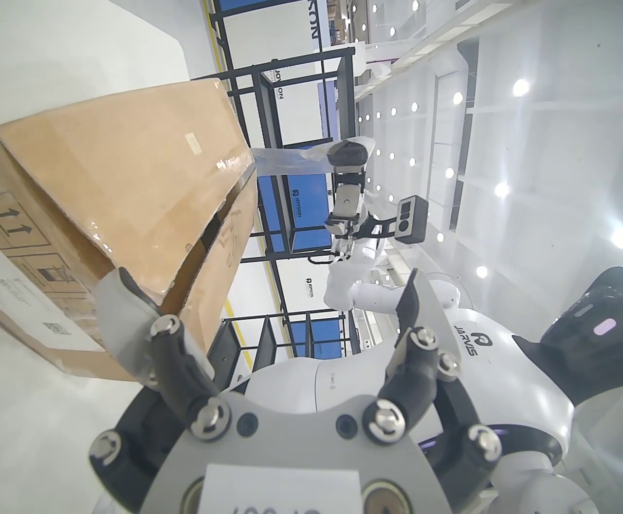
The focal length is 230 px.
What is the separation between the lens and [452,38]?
11.487ft

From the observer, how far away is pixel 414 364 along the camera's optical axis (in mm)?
71

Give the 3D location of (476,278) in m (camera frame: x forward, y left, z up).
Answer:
(4.332, -3.410, -0.334)

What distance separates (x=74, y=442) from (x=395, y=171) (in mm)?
6504

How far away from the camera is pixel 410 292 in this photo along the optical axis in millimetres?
106

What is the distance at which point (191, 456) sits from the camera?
53 mm

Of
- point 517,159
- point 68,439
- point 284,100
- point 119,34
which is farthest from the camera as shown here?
point 517,159

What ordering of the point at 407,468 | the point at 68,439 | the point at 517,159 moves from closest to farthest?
the point at 407,468 < the point at 68,439 < the point at 517,159

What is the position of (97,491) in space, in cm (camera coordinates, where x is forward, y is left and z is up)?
(23.8, 23.7, -27.2)

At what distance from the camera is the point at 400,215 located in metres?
0.36

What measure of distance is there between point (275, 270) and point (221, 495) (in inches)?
135.77

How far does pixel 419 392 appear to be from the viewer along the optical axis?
0.210 feet

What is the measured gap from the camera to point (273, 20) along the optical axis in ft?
7.20

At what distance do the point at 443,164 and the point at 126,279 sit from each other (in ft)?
18.31

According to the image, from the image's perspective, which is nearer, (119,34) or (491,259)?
(119,34)

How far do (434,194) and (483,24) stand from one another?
2785mm

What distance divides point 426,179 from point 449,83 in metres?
1.74

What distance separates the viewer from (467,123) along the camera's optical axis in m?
3.85

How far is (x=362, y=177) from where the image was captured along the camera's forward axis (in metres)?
0.36

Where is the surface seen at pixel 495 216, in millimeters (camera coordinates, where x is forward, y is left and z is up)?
(3737, -3300, 747)

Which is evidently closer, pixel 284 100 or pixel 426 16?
pixel 284 100

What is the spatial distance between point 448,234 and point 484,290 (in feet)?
4.10
